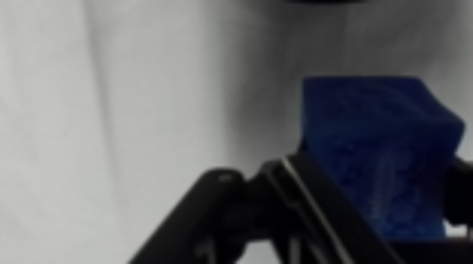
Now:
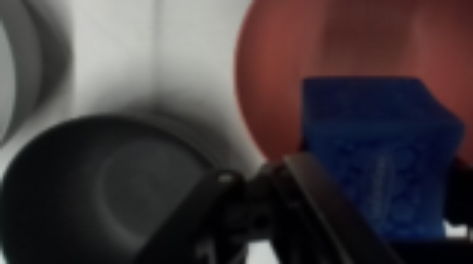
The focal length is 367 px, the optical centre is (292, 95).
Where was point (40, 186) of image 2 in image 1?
out of view
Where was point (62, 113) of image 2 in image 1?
out of view
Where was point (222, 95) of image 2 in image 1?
out of view
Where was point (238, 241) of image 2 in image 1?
on the gripper
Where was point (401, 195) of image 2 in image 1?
moved
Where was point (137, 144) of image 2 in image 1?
out of view
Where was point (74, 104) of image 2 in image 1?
out of view
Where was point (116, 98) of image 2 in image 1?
out of view
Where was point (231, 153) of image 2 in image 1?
out of view
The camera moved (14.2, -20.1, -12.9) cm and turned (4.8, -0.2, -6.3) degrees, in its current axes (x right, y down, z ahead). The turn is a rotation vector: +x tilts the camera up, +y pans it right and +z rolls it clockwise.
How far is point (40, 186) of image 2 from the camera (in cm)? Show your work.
Same point in image 1: out of view, so can't triangulate
Estimated depth ≈ 26.8 cm
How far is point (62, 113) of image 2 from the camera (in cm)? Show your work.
Same point in image 1: out of view, so can't triangulate
Estimated depth ≈ 29.5 cm
